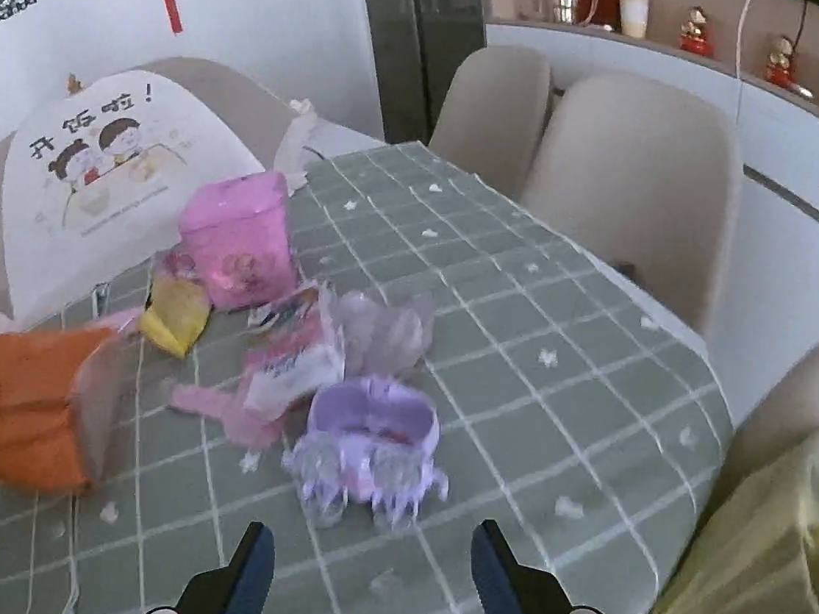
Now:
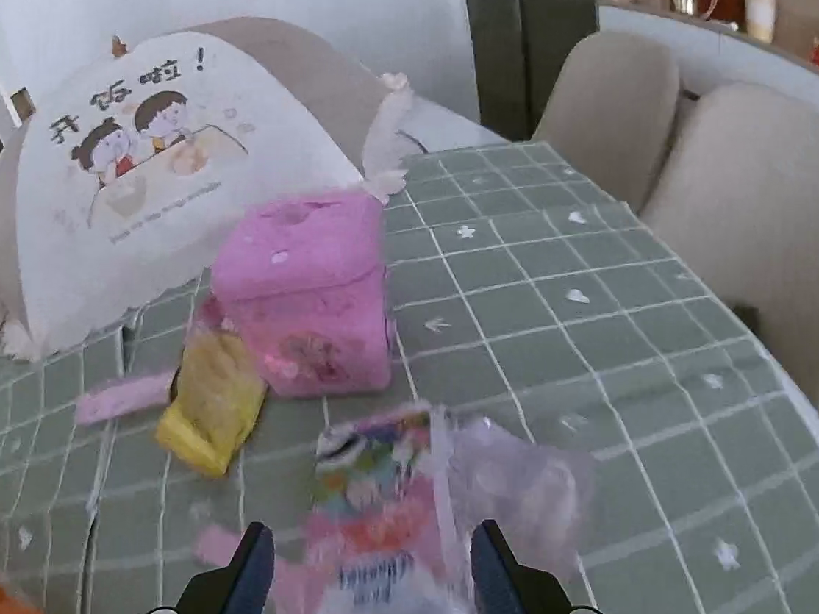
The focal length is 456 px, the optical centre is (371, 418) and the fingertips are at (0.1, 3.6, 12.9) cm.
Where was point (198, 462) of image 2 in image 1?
[166, 345]
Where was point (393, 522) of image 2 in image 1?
[297, 338]
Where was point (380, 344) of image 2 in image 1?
[286, 258]
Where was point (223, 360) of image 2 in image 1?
[179, 292]
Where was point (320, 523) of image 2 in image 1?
[251, 357]
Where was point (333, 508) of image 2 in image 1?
[260, 347]
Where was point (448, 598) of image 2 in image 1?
[330, 352]
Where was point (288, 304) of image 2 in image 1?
[226, 231]
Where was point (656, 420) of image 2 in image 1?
[484, 290]
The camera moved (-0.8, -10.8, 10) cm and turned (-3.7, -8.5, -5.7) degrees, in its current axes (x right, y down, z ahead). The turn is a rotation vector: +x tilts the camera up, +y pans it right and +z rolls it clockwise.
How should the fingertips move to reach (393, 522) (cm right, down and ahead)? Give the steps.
In image 1: (297, 338)
Lens distortion: small
Corrected for the turn = (297, 338) rotated by (3.7, 8.5, 5.7) degrees = (374, 305)
Shift in y = 305 - 522 = -217 px
Pixels from centre = 305 - 418 = -113 px
Depth = (focal length * move down - pixels from centre * move ahead) / shift = (456 * (-10.8) - (-113) * 10) / (-217) = (-4924.8 - (-1130)) / (-217) = -3794.8 / (-217) = 17.5 cm
Right of the camera = (x - centre x) * depth / focal length = (393 - 371) * 17.5 / 456 = 0.8 cm
Down from the camera = (y - centre y) * depth / focal length = (522 - 418) * 17.5 / 456 = 4.0 cm
From the fingertips = (right, down, depth) - fingertips = (0.8, 4.0, 17.5) - (0.1, 3.6, 12.9) = (0.7, 0.4, 4.6) cm
Would the fingertips close on that exact spot? no
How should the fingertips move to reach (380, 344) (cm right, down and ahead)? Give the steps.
In image 1: (286, 258)
Lens distortion: too large to triangulate
Depth ≈ 22.2 cm
Right of the camera = (x - centre x) * depth / focal length = (380 - 371) * 22.2 / 456 = 0.4 cm
Down from the camera = (y - centre y) * depth / focal length = (344 - 418) * 22.2 / 456 = -3.6 cm
From the fingertips = (right, down, depth) - fingertips = (0.4, -3.6, 22.2) - (0.1, 3.6, 12.9) = (0.3, -7.2, 9.3) cm
Would the fingertips close on that exact spot? no
